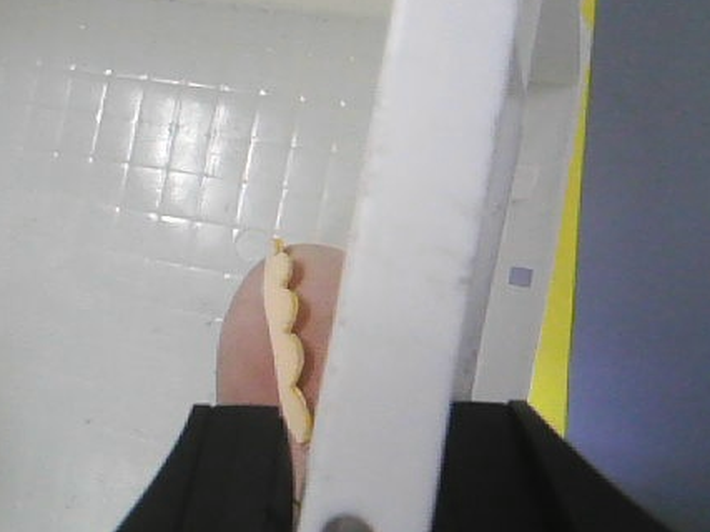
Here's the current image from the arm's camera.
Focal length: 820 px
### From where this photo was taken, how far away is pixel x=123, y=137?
That's 0.406 m.

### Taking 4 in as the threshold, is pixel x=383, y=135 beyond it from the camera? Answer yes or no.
no

